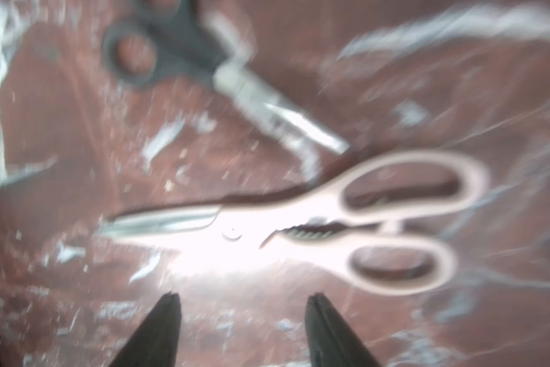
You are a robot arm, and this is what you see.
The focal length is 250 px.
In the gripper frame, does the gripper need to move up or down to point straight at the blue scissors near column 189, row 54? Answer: Shift up.
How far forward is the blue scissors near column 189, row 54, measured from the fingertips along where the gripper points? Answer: Something like 7.5 centimeters.
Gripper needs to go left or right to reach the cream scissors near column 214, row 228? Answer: The answer is left.
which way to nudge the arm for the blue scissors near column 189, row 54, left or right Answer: Should be left.
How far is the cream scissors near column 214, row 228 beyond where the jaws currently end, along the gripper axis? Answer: 5.4 centimeters in the pointing direction.
